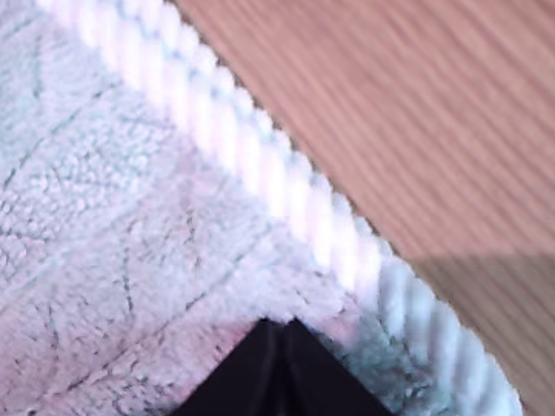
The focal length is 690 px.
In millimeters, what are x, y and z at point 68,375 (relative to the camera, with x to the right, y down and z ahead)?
(-39, 31, 129)

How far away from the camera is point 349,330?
125mm

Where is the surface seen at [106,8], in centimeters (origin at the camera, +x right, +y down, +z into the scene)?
(-3.4, -3.9, 13.6)

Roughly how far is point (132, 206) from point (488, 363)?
7.1 centimetres

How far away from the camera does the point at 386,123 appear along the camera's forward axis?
0.14 meters

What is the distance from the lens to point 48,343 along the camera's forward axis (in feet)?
0.43

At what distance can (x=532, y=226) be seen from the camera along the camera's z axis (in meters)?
0.13

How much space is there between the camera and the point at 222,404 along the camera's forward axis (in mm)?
96

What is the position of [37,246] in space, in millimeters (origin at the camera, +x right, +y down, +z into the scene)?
(-46, 7, 132)

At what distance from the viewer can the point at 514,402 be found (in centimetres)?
12.7

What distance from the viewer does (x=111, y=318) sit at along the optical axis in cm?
13.0

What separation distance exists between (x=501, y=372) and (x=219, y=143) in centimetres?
6.8

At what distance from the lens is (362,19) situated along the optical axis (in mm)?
141

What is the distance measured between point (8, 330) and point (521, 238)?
98 mm

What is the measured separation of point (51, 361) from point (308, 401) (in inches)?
2.21

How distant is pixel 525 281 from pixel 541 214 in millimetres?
13

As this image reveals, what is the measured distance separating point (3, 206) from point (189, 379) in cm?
4.9

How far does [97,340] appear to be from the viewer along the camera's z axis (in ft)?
0.43
